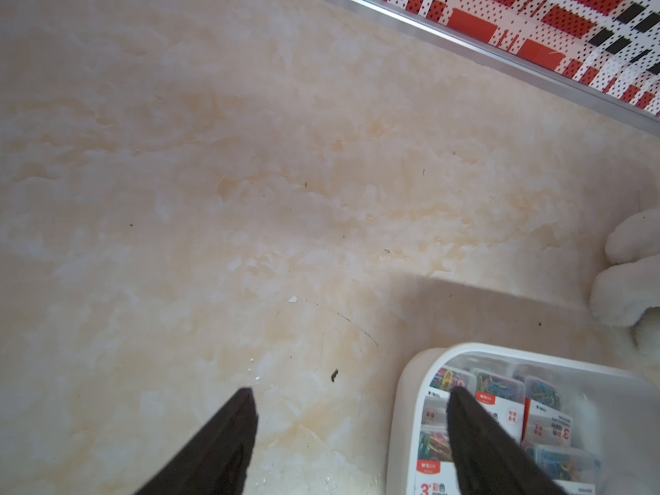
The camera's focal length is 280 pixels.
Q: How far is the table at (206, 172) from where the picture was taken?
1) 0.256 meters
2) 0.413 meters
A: 1
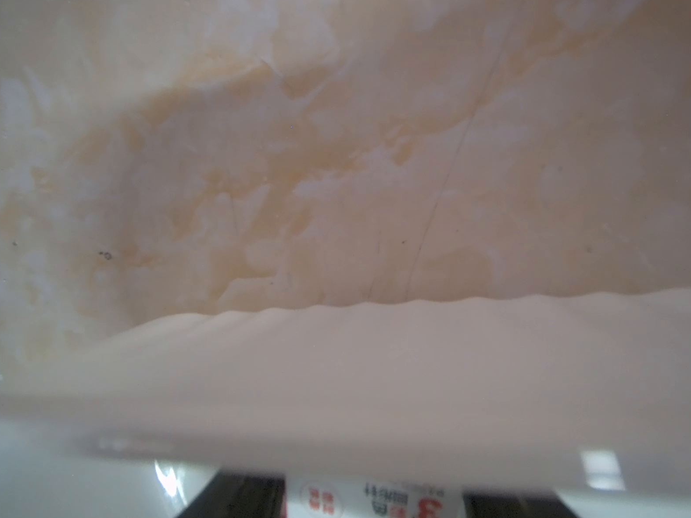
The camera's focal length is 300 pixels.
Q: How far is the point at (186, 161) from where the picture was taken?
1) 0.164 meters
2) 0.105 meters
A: 2
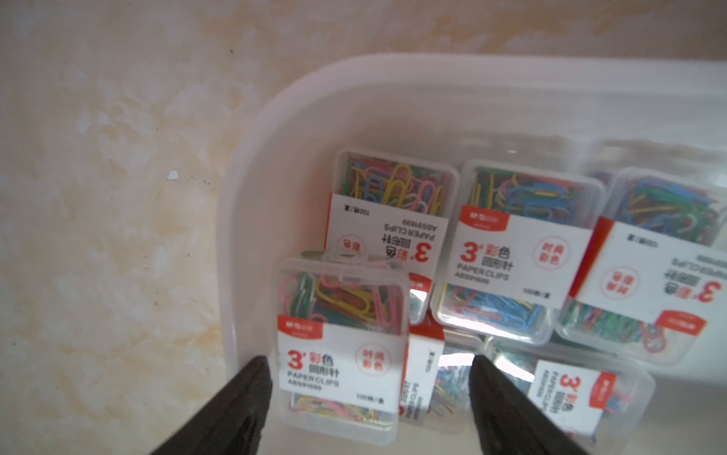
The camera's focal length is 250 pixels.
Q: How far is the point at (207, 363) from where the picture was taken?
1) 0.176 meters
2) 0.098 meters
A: 1
